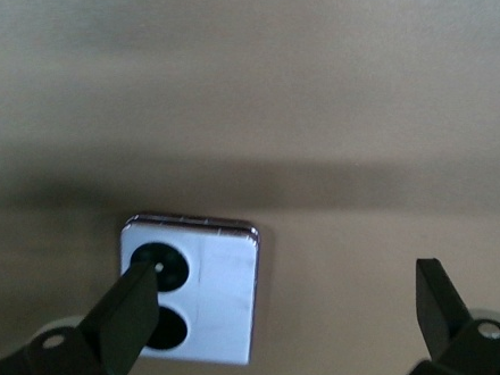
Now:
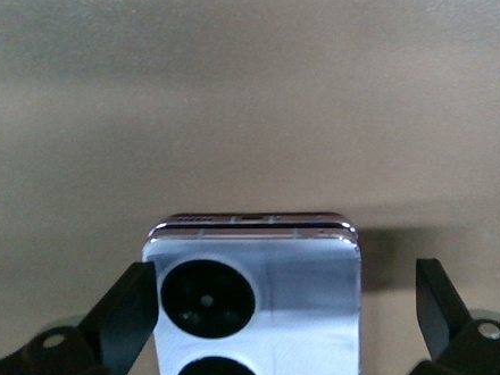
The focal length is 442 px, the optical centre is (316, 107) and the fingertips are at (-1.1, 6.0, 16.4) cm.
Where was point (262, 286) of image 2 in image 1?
[195, 263]
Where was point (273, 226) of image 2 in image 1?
[206, 226]
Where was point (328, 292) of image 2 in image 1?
[236, 271]
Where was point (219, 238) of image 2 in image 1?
[171, 230]
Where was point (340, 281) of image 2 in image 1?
[243, 264]
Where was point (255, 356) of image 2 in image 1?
[185, 307]
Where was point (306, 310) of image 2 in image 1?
[220, 281]
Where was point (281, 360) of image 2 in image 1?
[203, 312]
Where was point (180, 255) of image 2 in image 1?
[145, 238]
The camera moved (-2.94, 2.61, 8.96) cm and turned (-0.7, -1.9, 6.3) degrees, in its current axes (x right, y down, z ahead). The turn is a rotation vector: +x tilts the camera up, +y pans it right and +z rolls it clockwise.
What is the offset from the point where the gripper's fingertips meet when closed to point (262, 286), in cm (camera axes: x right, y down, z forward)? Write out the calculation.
Same point in image 1: (195, 263)
Lens distortion: small
Corrected for the turn = (195, 263) rotated by (0.7, 1.9, -6.3) degrees = (228, 267)
Shift in x = 228 - 262 = -34 px
Pixels from centre = 228 - 316 = -88 px
Depth = (focal length * move right - pixels from centre * move ahead) / shift = (442 * (-2.94) - (-88) * 8.96) / (-34) = (-1299.48 - (-788.48)) / (-34) = -511 / (-34) = 15.0 cm
Right of the camera = (x - centre x) * depth / focal length = (262 - 316) * 15.0 / 442 = -1.8 cm
Down from the camera = (y - centre y) * depth / focal length = (286 - 107) * 15.0 / 442 = 6.1 cm
Offset = (right, down, depth) - fingertips = (-1.8, 6.1, 15.0) - (-1.1, 6.0, 16.4) = (-0.7, 0.1, -1.4) cm
Between the fingers? yes
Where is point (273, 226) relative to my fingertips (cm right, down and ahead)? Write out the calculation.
Same point in image 1: (206, 226)
Lens distortion: small
Corrected for the turn = (206, 226) rotated by (0.7, 1.9, -6.3) degrees = (235, 230)
Shift in x = 235 - 273 = -38 px
Pixels from centre = 235 - 316 = -81 px
Depth = (focal length * move right - pixels from centre * move ahead) / shift = (442 * (-2.94) - (-81) * 8.96) / (-38) = (-1299.48 - (-725.76)) / (-38) = -573.72 / (-38) = 15.1 cm
Right of the camera = (x - centre x) * depth / focal length = (273 - 316) * 15.1 / 442 = -1.5 cm
Down from the camera = (y - centre y) * depth / focal length = (226 - 107) * 15.1 / 442 = 4.1 cm
Offset = (right, down, depth) - fingertips = (-1.5, 4.1, 15.1) - (-1.1, 6.0, 16.4) = (-0.4, -1.9, -1.3) cm
Between the fingers? no
